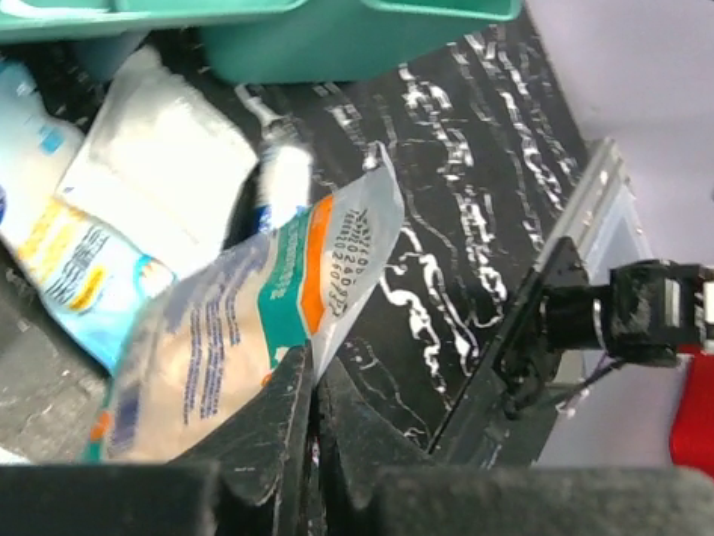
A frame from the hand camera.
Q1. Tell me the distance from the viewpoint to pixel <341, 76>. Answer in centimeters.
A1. 40.8 cm.

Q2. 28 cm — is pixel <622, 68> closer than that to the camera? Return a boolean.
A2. False

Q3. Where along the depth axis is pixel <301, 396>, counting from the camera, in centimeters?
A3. 10.9 cm.

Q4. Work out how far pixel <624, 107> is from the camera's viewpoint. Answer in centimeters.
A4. 72.3 cm.

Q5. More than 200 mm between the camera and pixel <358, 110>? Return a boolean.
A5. True

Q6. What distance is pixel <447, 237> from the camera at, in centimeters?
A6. 50.3 cm.

